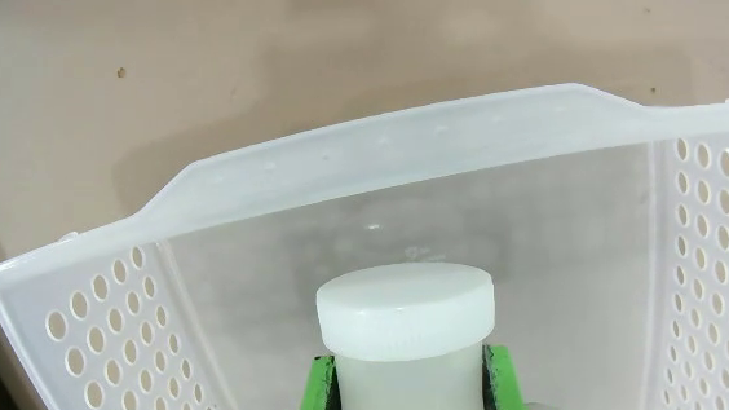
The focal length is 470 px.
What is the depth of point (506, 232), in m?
0.164
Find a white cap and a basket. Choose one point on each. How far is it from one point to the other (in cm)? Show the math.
White cap: pixel (420, 309), depth: about 12.0 cm
Basket: pixel (641, 234), depth: about 16.6 cm
Gap in the image plane: about 9.1 cm
Depth gap = 16.6 - 12.0 = 4.6 cm
Distance = sqrt(gap in the image plane^2 + depth gap^2) = sqrt(9.1^2 + 4.6^2) = 10.2 cm
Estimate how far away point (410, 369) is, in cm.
12.3
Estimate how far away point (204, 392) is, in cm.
17.7
